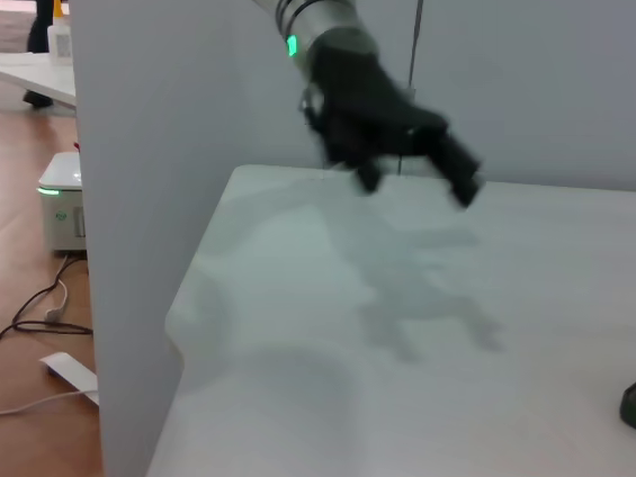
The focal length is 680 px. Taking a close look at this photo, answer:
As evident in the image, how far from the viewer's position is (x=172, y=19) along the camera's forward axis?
2.402 ft

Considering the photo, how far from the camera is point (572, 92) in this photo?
0.774m

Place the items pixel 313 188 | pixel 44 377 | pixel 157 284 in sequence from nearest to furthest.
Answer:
1. pixel 313 188
2. pixel 157 284
3. pixel 44 377

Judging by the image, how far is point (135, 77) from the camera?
76.1 cm

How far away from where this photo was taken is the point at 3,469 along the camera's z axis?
1.278 meters

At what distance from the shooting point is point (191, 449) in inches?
13.68

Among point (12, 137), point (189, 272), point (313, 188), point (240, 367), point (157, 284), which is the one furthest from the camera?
point (12, 137)

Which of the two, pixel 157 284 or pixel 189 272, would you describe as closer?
pixel 189 272

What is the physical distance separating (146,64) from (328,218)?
28.0 centimetres

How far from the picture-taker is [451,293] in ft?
1.766

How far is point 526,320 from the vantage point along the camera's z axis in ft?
1.670

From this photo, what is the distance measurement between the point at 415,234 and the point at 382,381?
0.251m

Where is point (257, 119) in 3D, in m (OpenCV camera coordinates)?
(-0.070, -0.137, 0.785)

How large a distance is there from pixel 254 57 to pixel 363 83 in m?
0.344

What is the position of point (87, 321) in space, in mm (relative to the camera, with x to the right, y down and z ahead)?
(-598, 215, 1795)

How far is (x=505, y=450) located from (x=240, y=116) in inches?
20.54

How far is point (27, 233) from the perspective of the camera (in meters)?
2.231

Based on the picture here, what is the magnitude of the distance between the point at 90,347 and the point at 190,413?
4.614 ft

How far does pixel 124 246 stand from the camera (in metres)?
0.867

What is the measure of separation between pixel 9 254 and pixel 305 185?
5.352ft

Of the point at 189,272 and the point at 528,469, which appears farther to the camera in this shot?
the point at 189,272

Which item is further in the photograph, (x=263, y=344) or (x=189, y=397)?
(x=263, y=344)

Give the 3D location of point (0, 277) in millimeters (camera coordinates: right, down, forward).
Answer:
(-890, 109, 1950)
